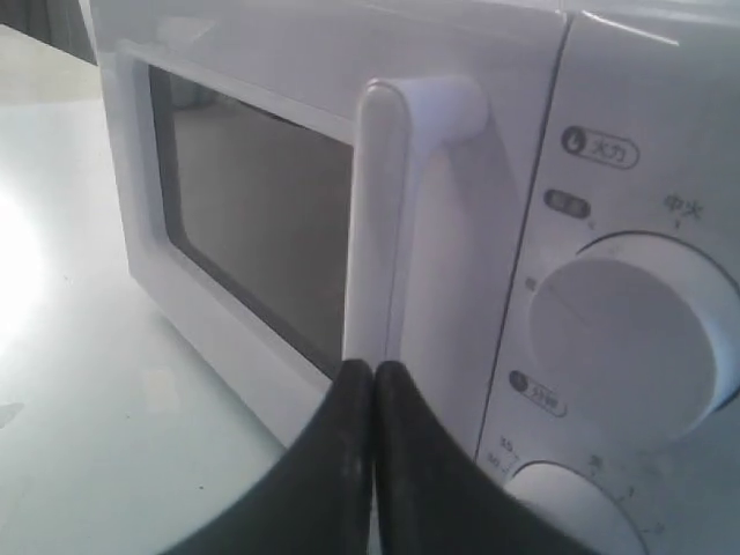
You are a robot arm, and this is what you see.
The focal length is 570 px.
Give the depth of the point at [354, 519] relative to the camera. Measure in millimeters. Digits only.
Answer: 66
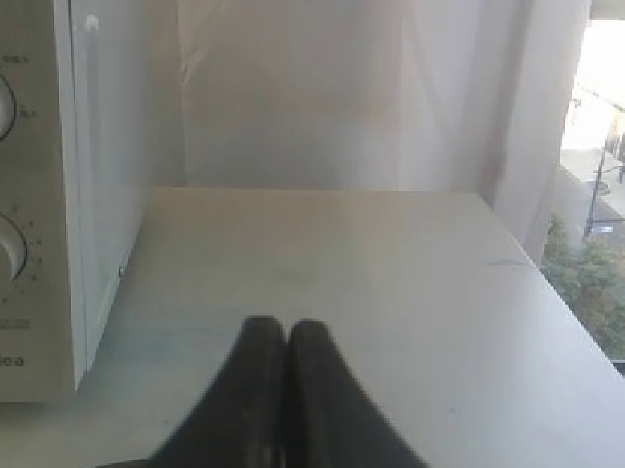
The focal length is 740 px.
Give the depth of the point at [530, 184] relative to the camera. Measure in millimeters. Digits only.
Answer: 728
